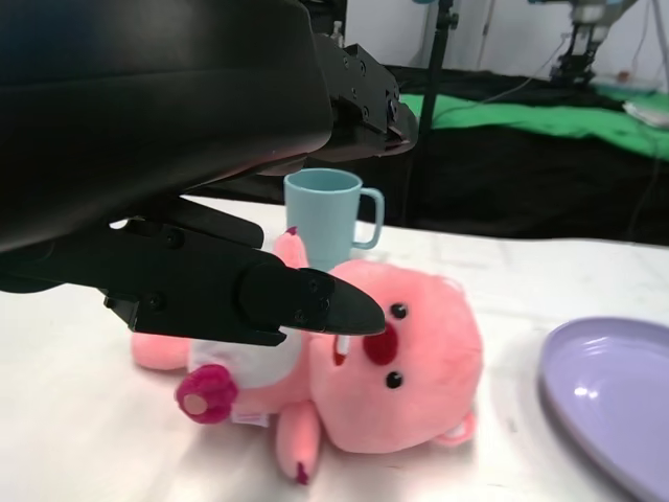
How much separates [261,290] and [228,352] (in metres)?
0.138

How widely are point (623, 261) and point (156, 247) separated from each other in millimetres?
612

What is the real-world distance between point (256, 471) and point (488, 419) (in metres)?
0.166

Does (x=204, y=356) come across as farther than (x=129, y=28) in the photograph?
Yes

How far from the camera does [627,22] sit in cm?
145.7

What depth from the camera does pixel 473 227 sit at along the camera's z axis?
34.52 inches

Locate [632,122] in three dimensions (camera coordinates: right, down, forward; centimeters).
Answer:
(60.6, -26.6, 84.9)

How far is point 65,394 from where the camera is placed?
0.280 m

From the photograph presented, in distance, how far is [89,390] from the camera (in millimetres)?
285

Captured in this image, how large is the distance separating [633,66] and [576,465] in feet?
5.704

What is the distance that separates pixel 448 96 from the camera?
906 millimetres

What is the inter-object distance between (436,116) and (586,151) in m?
0.290

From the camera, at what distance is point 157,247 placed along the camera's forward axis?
0.087m

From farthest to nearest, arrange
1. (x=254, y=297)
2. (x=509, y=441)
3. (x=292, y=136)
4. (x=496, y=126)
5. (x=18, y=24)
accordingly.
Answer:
(x=496, y=126) → (x=509, y=441) → (x=254, y=297) → (x=292, y=136) → (x=18, y=24)

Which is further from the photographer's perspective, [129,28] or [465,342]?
[465,342]

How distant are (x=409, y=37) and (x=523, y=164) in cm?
121.1

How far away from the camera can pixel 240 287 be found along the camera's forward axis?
101 mm

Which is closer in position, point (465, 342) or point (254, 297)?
point (254, 297)

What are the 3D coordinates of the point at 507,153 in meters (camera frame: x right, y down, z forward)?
(0.326, -0.191, 0.805)

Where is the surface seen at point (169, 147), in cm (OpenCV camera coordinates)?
(-2.5, -1.5, 6.1)

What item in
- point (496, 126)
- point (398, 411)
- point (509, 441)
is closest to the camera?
point (398, 411)

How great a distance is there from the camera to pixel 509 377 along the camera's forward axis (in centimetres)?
33.7

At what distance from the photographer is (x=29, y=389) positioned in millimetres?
281
